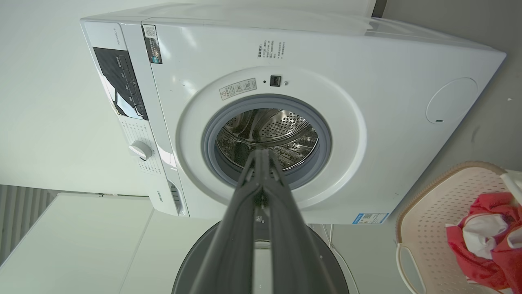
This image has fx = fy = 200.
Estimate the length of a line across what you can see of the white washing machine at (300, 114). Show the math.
Actual span ≈ 82.0 cm
Endpoints: (112, 106), (459, 122)
Span in pixels = √((459 − 112)² + (122 − 106)²) = 347 px
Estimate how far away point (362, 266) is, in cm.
90.7
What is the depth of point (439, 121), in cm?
45.8
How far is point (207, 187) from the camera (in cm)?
62.7
